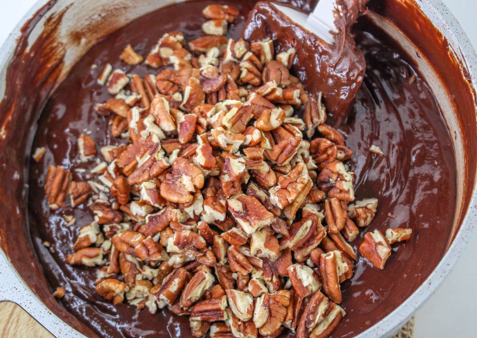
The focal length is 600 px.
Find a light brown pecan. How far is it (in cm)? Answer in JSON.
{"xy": [332, 274], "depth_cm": 24.1}
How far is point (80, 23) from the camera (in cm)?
29.8
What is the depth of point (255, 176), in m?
0.258
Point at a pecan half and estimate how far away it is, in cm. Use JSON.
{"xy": [249, 213], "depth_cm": 24.5}
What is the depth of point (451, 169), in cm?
25.7
